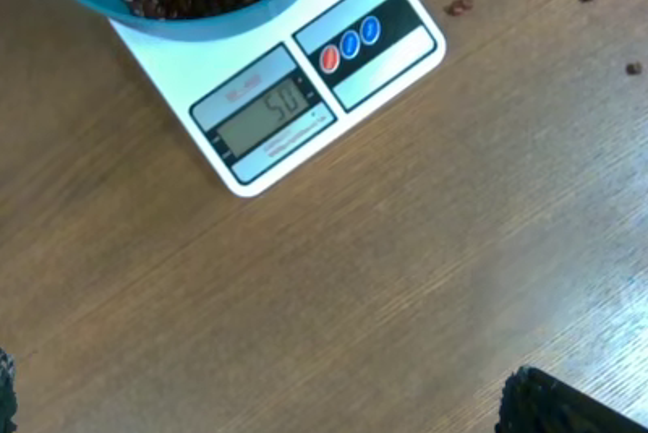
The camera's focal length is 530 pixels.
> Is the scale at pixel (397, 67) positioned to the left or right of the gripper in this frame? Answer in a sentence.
For alignment with the scale at pixel (397, 67), the direction of travel is right.
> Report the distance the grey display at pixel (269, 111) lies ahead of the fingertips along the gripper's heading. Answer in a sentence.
Projected onto the approach axis, the distance from the fingertips to the grey display at pixel (269, 111) comes to 22.6 cm.
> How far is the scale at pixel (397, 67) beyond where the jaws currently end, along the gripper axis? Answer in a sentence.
Along the gripper's pointing direction, the scale at pixel (397, 67) lies ahead of the fingertips by 23.9 cm.
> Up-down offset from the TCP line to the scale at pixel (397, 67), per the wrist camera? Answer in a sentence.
The end-effector-frame vertical offset from the gripper line to the scale at pixel (397, 67) comes out to 1.0 cm up.
